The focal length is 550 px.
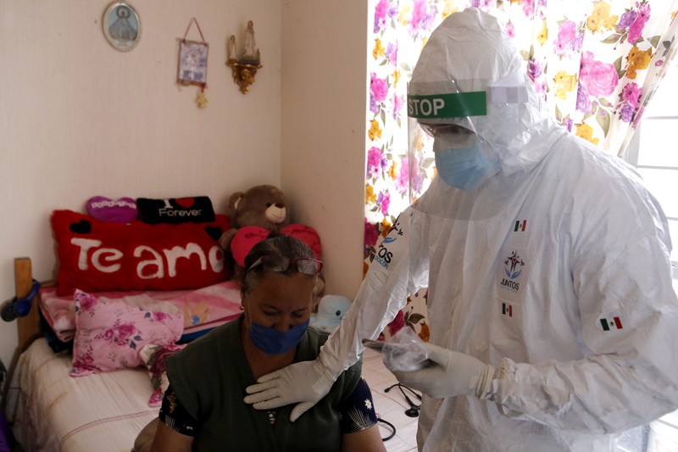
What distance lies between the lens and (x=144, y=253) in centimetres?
271

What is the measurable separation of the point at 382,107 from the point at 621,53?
1.09 metres

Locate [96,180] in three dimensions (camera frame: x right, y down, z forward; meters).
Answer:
(-1.21, -0.23, 2.74)

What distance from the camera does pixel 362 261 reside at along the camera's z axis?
8.87ft

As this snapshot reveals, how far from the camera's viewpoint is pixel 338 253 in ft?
9.41

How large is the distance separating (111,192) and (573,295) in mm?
2410

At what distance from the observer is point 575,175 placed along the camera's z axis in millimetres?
1030

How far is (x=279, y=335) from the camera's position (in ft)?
4.11

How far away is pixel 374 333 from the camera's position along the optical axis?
4.45ft

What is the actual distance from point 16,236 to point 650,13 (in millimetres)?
2668

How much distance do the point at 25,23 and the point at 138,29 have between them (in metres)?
0.50

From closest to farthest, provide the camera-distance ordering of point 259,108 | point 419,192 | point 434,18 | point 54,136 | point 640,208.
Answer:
point 640,208
point 419,192
point 434,18
point 54,136
point 259,108

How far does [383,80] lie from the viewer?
250 cm

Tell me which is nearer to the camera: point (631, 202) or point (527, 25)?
point (631, 202)

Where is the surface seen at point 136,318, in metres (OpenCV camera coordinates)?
(-0.87, 0.40, 2.36)

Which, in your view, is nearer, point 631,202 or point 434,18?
point 631,202

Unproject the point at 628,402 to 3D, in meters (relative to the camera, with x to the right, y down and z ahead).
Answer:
(0.47, 0.29, 0.90)

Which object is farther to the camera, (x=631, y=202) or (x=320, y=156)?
(x=320, y=156)

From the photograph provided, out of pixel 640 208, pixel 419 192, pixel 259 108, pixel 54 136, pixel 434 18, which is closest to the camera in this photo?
pixel 640 208

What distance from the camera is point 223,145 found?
3.13 meters

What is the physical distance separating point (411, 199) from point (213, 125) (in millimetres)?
1715

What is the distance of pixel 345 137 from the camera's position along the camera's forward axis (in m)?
2.76

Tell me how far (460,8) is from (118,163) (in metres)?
1.80
